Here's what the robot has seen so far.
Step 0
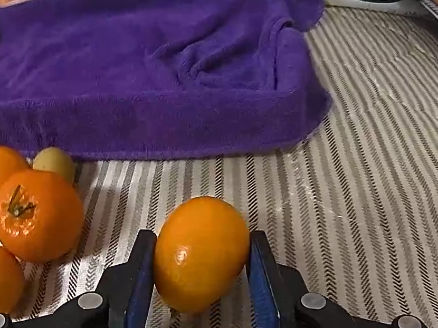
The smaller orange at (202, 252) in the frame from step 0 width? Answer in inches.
1.2 inches
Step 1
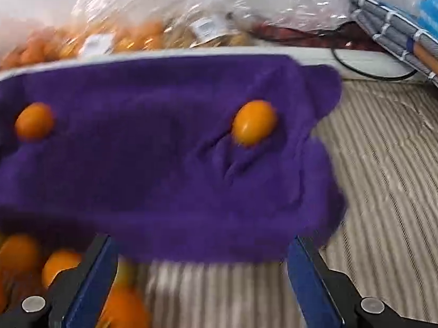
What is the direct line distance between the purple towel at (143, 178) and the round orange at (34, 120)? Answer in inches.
5.5 inches
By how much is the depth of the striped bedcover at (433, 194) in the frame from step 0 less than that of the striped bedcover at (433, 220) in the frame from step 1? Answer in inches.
2.3 inches
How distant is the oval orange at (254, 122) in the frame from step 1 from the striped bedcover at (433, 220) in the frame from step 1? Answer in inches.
6.5 inches
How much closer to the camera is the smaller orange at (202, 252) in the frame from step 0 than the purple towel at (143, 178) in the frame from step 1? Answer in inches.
6.3 inches
